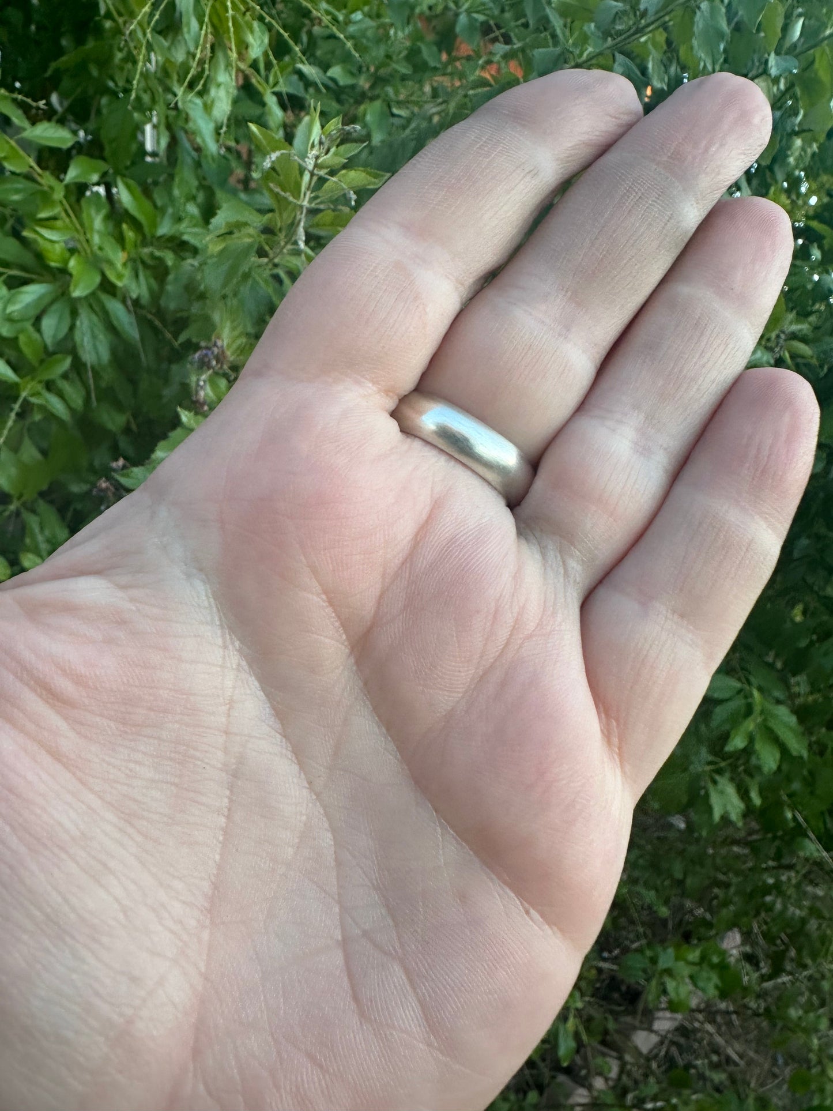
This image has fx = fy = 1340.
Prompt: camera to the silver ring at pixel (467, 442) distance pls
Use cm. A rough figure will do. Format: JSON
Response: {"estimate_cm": 20}

